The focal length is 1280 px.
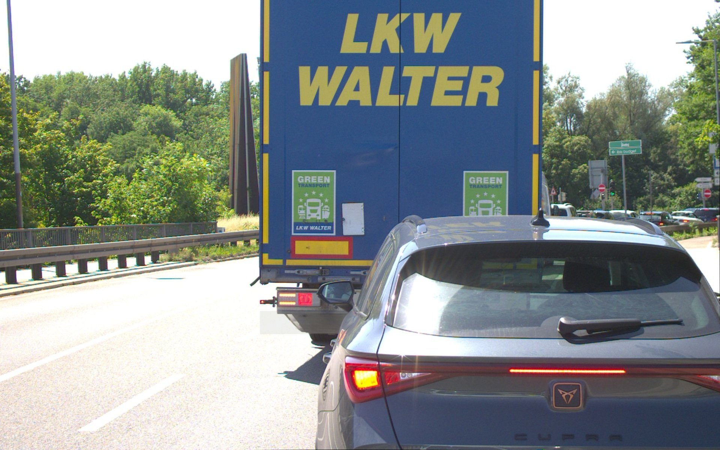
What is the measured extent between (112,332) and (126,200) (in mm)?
27551

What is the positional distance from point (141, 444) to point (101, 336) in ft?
23.1

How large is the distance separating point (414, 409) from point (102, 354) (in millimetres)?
9557

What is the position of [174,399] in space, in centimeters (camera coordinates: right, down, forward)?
(-144, 140, 1013)

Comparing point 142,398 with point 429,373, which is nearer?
point 429,373

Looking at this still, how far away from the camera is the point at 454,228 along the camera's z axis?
5804mm

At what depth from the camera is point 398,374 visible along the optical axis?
430cm

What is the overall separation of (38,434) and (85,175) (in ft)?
125

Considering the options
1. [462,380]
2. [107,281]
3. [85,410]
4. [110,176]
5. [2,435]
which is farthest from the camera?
[110,176]

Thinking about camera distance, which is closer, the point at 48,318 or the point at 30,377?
the point at 30,377

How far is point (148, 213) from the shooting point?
140ft

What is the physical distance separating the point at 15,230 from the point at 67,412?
22.1 m

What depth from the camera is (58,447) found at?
8.09m

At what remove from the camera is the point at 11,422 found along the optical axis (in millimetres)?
9028

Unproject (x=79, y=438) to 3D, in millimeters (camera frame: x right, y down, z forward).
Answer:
(-1791, 1397, 8278)

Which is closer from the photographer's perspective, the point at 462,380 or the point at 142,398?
the point at 462,380

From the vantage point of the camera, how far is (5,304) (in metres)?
20.4

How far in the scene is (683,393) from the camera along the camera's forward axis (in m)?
4.16

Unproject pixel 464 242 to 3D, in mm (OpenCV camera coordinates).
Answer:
(418, 85, 5050)

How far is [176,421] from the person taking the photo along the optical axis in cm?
905

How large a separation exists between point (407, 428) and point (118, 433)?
4710 millimetres

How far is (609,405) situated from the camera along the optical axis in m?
4.16

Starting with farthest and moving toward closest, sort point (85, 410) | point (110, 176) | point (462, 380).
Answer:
point (110, 176)
point (85, 410)
point (462, 380)
